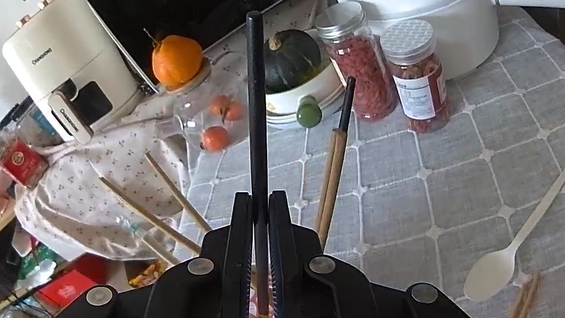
Once the picture is given a quarter turn to the right, is the white spoon at [493, 271] positioned higher or lower than the squash at [178, 58]?
Answer:
lower
From the camera's view, which side of the squash at [178, 58] should I push, left or right, to slide it toward the white spoon at [493, 271]?
Answer:
left
Suppose the gripper picks items starting from the bottom of the frame and working up. Which of the white spoon at [493, 271] or the squash at [178, 58] does it pick first?
Answer:
the white spoon
Using a depth slice that isolates whichever of the white spoon at [493, 271] and the squash at [178, 58] is nearer, would the slice contain the squash at [178, 58]?
Answer:
no
